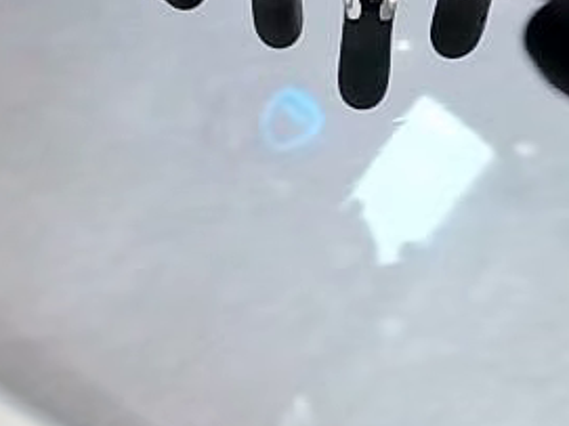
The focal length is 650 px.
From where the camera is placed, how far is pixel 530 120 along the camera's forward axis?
0.47m

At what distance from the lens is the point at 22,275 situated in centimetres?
41.1

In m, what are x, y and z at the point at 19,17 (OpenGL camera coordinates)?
(-0.163, 0.122, -0.410)

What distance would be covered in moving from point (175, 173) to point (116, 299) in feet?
0.28

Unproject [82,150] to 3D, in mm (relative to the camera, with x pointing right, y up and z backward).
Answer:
(-124, 40, -417)

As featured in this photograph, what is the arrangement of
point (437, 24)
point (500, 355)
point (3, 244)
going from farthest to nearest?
1. point (500, 355)
2. point (3, 244)
3. point (437, 24)

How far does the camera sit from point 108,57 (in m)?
0.42

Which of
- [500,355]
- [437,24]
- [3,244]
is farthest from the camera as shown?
[500,355]

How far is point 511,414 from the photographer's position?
46.6 cm

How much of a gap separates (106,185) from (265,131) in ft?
0.35

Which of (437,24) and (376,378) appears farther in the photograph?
(376,378)

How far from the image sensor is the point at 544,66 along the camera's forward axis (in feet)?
0.20

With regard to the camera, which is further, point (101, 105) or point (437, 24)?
point (101, 105)

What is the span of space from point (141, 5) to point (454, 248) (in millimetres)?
269

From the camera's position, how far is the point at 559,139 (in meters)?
0.47

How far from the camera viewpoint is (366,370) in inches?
17.68

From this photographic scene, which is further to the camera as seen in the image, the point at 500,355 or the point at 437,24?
the point at 500,355

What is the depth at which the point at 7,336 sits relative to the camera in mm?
410

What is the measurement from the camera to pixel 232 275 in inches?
17.05

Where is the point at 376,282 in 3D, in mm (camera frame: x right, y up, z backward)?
(63, -46, -450)

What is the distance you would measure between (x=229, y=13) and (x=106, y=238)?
0.17 metres

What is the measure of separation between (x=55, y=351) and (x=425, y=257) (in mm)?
241

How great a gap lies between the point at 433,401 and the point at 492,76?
0.769ft
